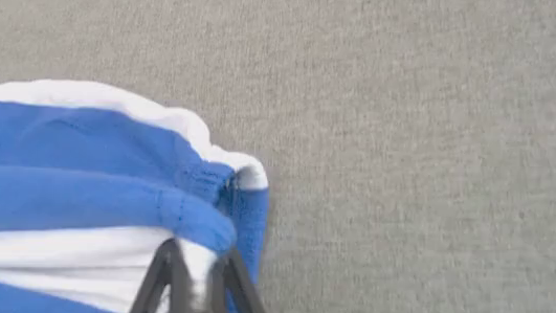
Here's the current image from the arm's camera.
Operator: What distance is the spot at pixel (290, 30) from the camera at, in cm?
Robot: 25.0 centimetres
Operator: Give me the depth of the spot at pixel (226, 82). Give it in cm.
Robot: 24.8 centimetres
Operator: Depth to the spot at pixel (520, 154), please. Give it in cm.
Robot: 18.8 centimetres
